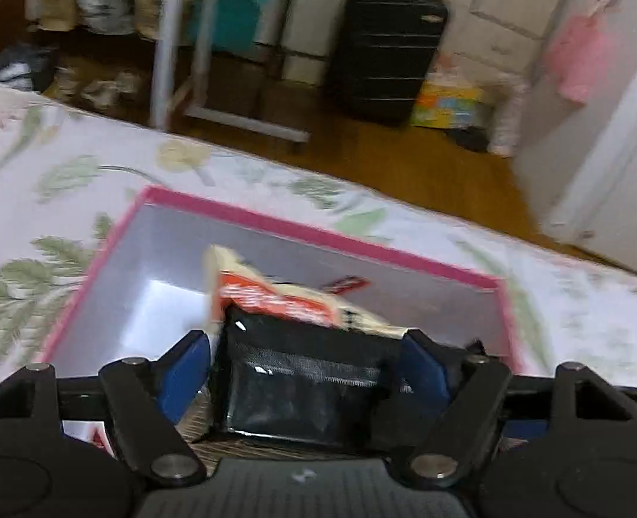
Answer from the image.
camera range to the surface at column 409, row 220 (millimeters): 538
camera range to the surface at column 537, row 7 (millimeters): 1420
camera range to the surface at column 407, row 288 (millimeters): 344
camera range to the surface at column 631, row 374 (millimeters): 435
